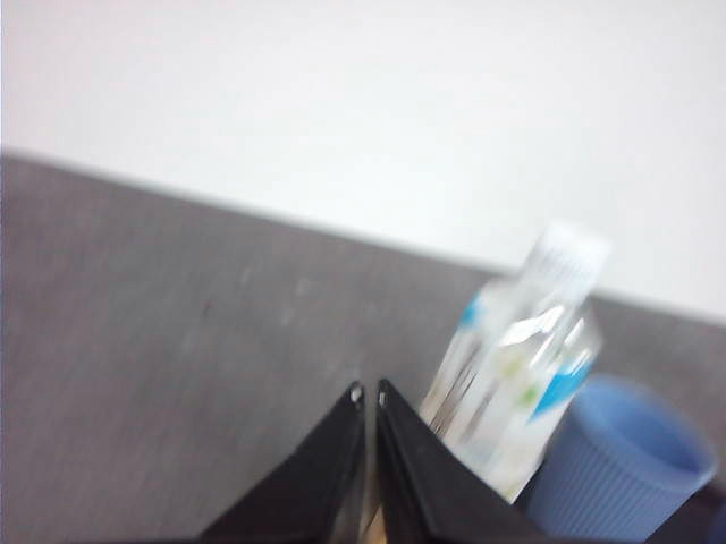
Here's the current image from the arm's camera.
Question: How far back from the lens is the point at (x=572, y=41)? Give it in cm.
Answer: about 67.4 cm

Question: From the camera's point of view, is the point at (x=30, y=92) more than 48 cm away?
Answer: yes

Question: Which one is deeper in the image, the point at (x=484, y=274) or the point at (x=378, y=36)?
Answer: the point at (x=484, y=274)

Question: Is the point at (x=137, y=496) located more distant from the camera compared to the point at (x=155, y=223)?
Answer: no

